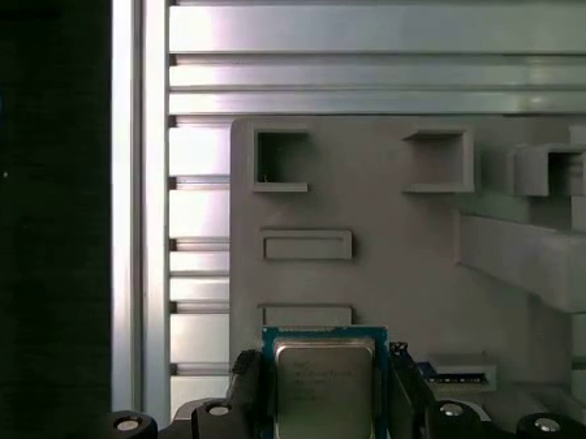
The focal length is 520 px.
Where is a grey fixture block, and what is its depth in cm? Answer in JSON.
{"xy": [576, 272], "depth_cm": 18.7}
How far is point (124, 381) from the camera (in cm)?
32.8
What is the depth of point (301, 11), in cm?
33.7
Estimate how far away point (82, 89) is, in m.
1.20
